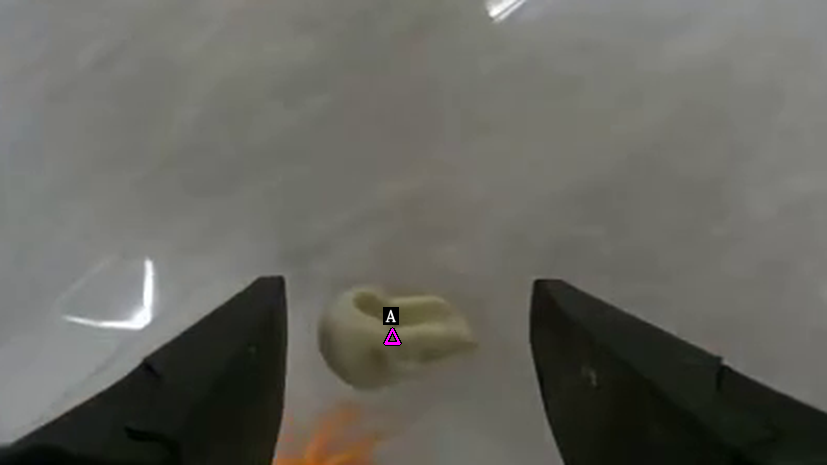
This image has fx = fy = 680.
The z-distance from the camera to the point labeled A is 11 cm.
